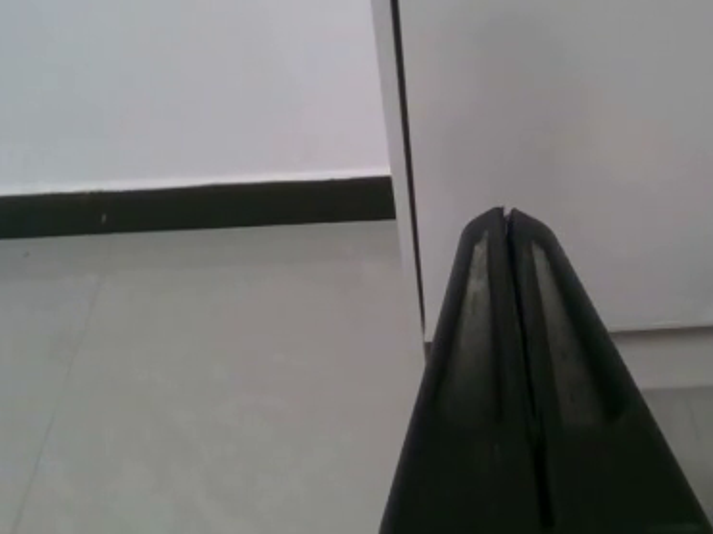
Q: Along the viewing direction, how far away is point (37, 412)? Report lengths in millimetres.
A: Point (37, 412) sits about 750 mm away.
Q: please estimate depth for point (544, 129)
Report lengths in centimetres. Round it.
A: Looks like 38 cm.
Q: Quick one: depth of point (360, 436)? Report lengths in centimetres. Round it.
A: Looks like 68 cm.
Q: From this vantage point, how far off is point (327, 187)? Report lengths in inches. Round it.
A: That's 31 in.
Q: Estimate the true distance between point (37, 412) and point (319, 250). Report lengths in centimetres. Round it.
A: Approximately 36 cm.
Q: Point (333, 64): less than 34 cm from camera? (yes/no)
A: No
